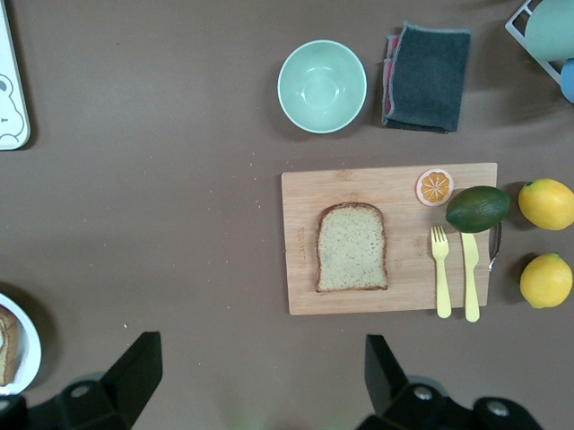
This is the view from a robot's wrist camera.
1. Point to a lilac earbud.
No lilac earbud in this image.
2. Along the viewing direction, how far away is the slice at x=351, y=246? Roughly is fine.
Around 552 mm.
